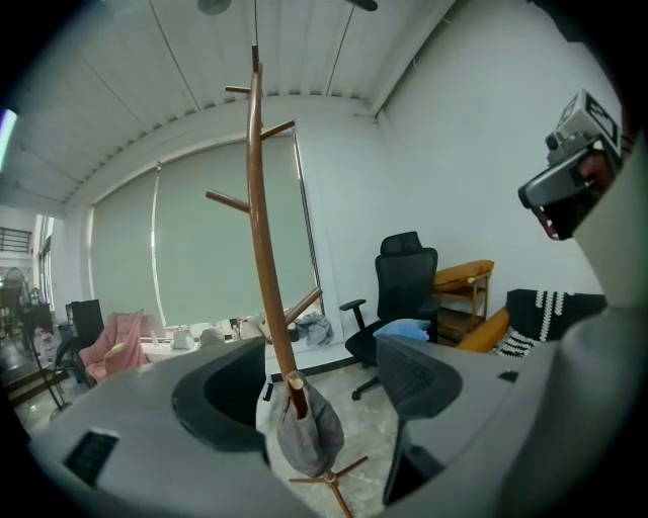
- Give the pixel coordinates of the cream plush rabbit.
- I can't answer that: there isn't a cream plush rabbit in the photo.
- How far off is point (251, 303) from whoever took this picture? Give it in feet.
- roughly 4.8 feet
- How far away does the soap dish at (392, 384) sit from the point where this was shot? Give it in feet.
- This photo doesn't show any soap dish.
- Find the coat stand. Give the pixel, then the depth in feet.
- (258, 223), 0.8 feet
